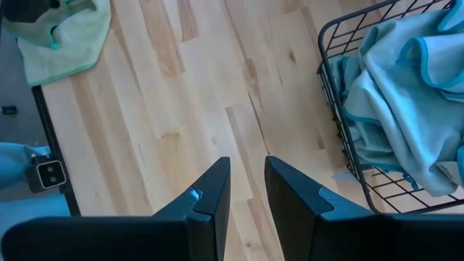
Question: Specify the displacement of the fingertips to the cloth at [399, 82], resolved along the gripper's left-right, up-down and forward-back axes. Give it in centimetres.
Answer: right: 17.7 centimeters, then up: 1.4 centimeters, then forward: 16.7 centimeters

